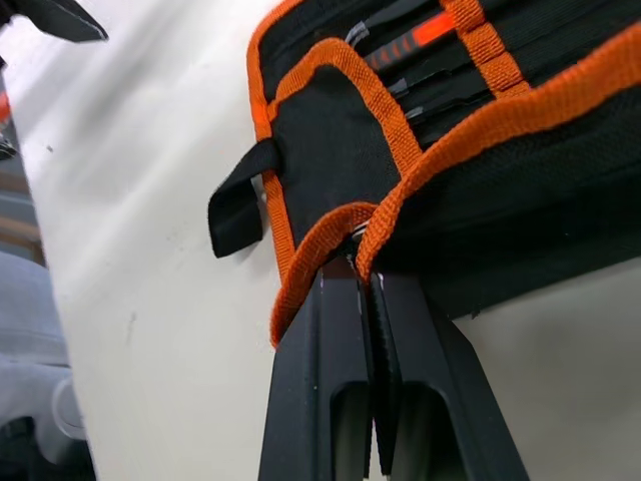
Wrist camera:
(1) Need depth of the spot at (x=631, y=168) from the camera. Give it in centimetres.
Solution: Its depth is about 7.7 cm.
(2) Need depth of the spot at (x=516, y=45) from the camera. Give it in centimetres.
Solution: Its depth is about 12.8 cm.
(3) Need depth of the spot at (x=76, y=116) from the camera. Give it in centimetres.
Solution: Its depth is about 29.8 cm.
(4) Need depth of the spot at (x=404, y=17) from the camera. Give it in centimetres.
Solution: Its depth is about 14.9 cm.
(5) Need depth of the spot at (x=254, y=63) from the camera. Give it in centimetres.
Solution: Its depth is about 18.9 cm.
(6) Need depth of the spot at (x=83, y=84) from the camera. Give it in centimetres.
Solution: Its depth is about 31.0 cm.
